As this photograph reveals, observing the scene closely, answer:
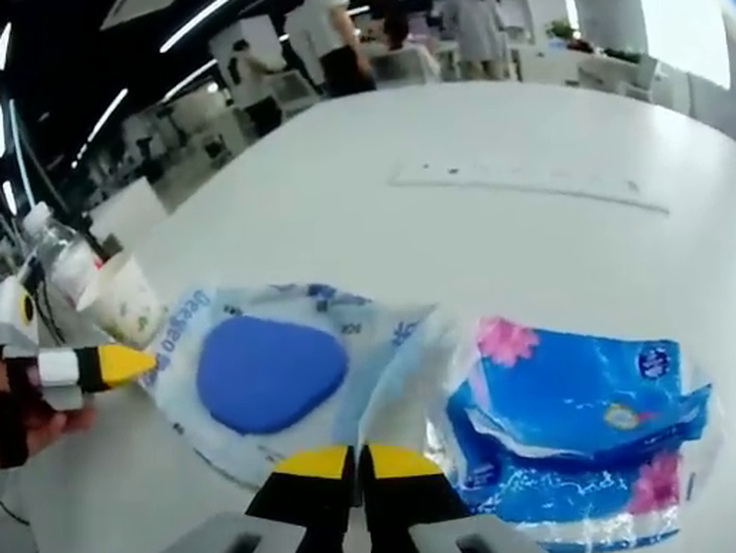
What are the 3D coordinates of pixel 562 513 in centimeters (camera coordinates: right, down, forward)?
(8.1, 9.3, 7.5)

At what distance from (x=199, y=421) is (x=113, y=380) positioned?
0.230 feet

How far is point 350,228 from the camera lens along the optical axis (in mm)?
261

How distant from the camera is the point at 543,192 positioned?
232mm

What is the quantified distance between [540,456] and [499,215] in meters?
0.183

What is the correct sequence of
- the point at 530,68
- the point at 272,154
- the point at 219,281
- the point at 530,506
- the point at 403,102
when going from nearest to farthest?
the point at 530,506 < the point at 219,281 < the point at 272,154 < the point at 403,102 < the point at 530,68

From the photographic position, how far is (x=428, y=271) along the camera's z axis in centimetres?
20.0

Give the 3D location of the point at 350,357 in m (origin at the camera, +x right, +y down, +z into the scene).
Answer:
(-0.009, 0.043, 0.156)

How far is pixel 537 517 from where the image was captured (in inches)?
3.05

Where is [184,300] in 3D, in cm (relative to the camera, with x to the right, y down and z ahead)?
(-14.9, 1.7, 21.4)

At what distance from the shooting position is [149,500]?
0.116m

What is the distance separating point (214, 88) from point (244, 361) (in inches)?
167.88

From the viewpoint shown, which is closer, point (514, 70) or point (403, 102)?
point (403, 102)

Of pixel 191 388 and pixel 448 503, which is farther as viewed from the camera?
pixel 191 388

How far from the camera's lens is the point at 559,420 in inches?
4.14

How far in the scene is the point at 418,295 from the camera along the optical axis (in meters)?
0.187

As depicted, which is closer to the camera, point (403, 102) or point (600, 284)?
point (600, 284)

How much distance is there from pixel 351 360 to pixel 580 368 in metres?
0.121

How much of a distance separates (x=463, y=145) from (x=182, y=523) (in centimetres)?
44.1

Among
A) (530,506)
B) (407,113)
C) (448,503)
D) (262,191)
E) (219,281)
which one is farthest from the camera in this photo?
(407,113)

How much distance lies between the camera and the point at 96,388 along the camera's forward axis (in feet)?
0.430

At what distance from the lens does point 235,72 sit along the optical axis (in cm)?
216.2

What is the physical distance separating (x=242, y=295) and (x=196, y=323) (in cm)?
4.4
